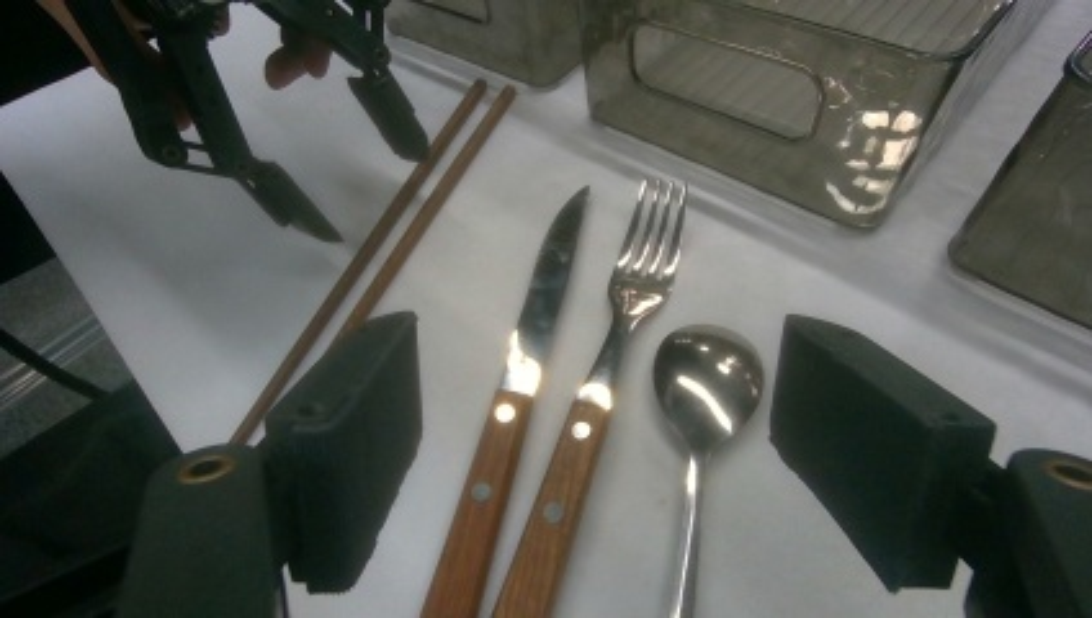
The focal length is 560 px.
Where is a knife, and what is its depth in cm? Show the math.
Pixel: (542, 302)
Opposite edges: (493, 398), (532, 410)
Apparent span = sqrt((532 - 493)^2 + (410 - 398)^2) = 41 px
True span ≈ 1.5 cm
Distance from the camera = focal length * true span / apparent span = 560 * 1.5 / 41 = 20.5 cm
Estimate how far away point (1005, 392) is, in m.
0.181
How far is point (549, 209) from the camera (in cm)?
25.8
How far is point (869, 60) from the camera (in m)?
0.177
